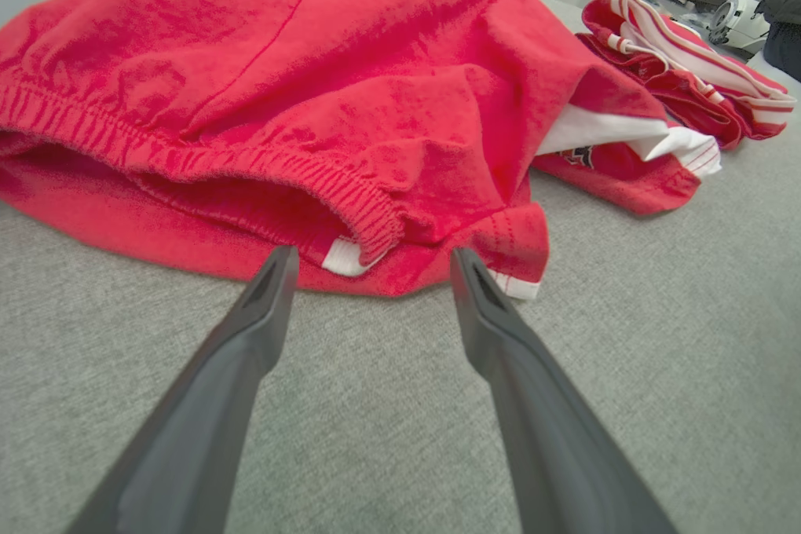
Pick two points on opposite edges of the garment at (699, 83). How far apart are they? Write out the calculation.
Actual size ~ 17.8 cm
Edges: (583, 10), (777, 133)
Size in pixels = sqrt((777 - 583)**2 + (133 - 10)**2) = 230 px
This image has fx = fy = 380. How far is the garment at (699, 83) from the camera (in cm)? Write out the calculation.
Depth = focal length * actual size / size in pixels = 380 * 17.8 / 230 = 29.4 cm
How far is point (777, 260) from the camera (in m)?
0.221
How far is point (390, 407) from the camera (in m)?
0.121
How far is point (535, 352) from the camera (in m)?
0.071
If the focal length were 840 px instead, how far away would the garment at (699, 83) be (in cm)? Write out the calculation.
Depth = focal length * actual size / size in pixels = 840 * 17.8 / 230 = 65.0 cm
